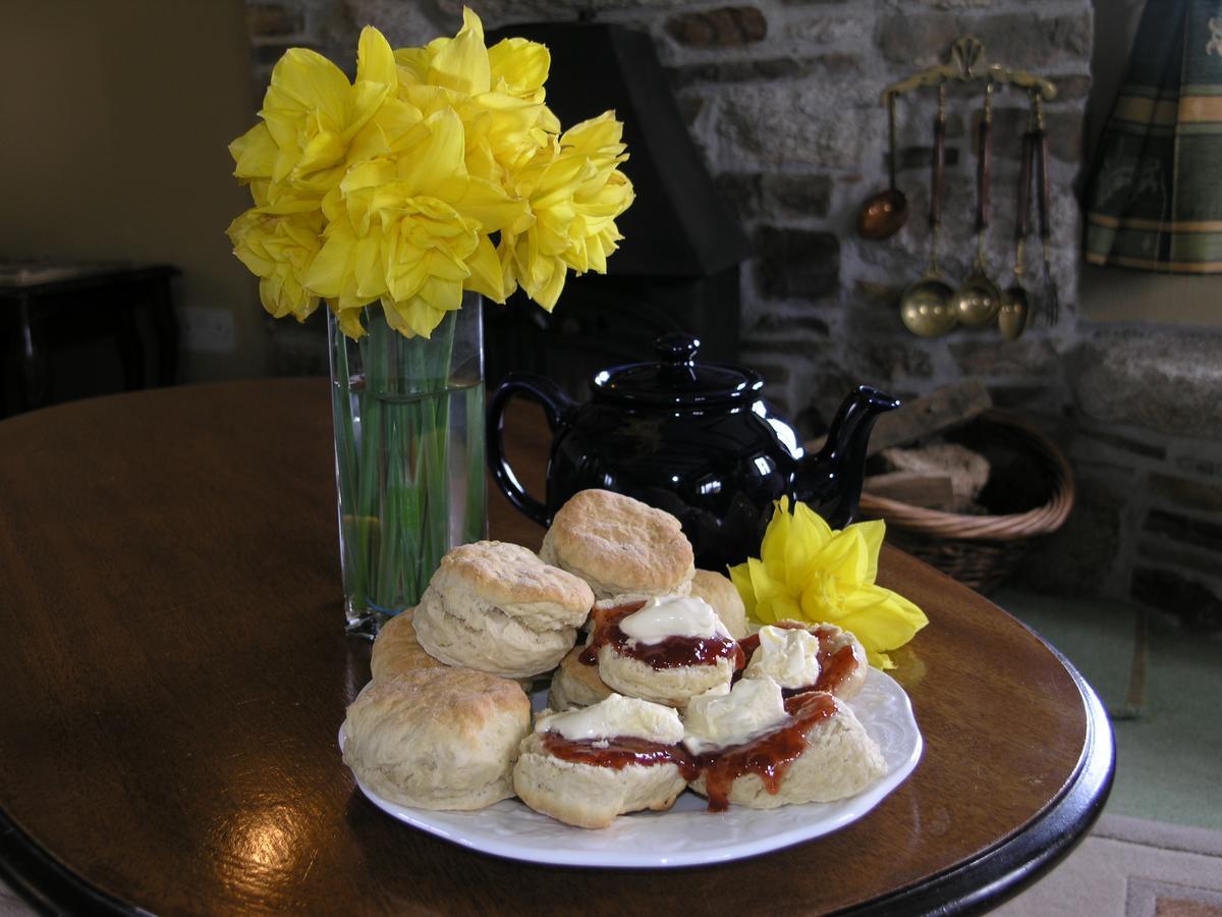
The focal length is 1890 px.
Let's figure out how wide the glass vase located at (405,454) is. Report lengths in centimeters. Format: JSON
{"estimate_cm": 7.6}

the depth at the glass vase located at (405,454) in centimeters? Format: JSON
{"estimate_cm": 97.0}

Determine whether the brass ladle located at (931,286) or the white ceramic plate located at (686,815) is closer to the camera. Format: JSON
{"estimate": "white ceramic plate"}

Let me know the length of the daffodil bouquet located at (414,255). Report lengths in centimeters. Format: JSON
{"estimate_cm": 29.1}

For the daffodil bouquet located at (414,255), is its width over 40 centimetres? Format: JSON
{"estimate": false}

